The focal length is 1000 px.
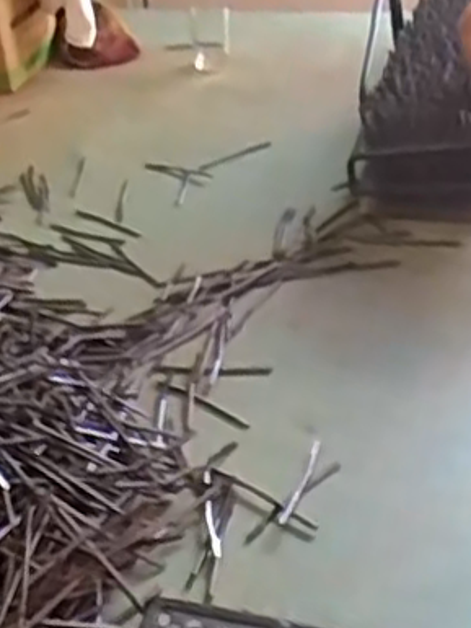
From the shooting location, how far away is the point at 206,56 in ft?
4.656

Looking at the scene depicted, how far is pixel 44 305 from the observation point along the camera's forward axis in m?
0.920

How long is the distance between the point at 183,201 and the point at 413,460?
19.31 inches

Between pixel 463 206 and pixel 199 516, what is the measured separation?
0.467m

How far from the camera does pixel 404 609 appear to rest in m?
0.609

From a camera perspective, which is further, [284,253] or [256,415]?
[284,253]

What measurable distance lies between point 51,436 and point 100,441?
0.041 m

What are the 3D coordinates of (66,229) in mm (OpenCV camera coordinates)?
(-180, -90, 1062)

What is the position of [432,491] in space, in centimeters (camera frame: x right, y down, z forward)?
(13.4, 12.1, 68.8)

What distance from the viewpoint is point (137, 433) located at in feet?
2.357

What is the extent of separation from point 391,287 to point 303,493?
0.935 feet

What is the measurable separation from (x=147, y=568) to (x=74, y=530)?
0.181ft

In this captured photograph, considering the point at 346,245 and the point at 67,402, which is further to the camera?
the point at 346,245

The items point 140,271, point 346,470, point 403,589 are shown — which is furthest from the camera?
point 140,271

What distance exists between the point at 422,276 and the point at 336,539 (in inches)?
13.08

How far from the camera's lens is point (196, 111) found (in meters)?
1.327

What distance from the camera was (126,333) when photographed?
0.865m

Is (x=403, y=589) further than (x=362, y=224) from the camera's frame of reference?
No

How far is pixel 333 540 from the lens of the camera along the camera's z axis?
0.660m

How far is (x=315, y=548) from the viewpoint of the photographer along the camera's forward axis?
2.144 feet

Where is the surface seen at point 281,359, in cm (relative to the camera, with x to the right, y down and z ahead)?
(3.7, 3.8, 83.0)

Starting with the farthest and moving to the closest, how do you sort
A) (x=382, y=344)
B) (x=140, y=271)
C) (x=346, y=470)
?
(x=140, y=271), (x=382, y=344), (x=346, y=470)

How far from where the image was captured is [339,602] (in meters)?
0.612
